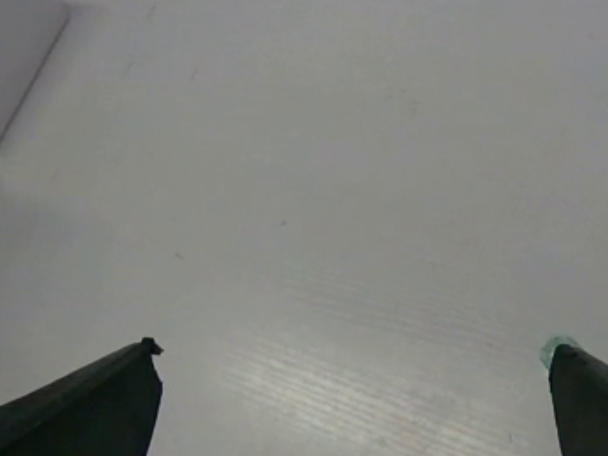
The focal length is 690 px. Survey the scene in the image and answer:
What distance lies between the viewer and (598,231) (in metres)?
0.368

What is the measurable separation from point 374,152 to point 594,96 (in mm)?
140

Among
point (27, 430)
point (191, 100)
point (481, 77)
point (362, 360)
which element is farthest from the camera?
point (191, 100)

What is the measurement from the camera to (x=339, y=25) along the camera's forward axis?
0.505 meters

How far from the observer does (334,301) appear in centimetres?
41.3

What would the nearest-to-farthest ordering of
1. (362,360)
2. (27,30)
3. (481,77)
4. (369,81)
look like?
(362,360), (481,77), (369,81), (27,30)

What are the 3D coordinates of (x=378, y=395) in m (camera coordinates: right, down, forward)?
(0.042, 0.094, 0.377)

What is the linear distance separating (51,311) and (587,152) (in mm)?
371

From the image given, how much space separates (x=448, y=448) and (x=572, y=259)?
0.407 feet

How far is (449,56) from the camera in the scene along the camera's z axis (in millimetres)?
457

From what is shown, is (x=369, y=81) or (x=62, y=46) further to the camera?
(x=62, y=46)

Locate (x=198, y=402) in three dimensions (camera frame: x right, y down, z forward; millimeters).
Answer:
(-64, 107, 420)

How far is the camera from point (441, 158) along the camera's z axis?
427 millimetres

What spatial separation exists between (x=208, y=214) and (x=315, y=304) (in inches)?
4.28

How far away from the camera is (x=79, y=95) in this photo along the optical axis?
58.0 cm

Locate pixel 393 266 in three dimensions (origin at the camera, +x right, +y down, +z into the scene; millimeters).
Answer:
(54, 23, 408)

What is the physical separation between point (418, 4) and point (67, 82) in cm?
29.5

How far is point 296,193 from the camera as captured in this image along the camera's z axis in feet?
1.501

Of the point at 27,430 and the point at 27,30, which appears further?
the point at 27,30

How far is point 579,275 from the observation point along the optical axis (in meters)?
0.362

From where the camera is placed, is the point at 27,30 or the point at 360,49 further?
the point at 27,30

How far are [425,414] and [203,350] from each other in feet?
0.487

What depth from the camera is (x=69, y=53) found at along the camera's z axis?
1.988ft
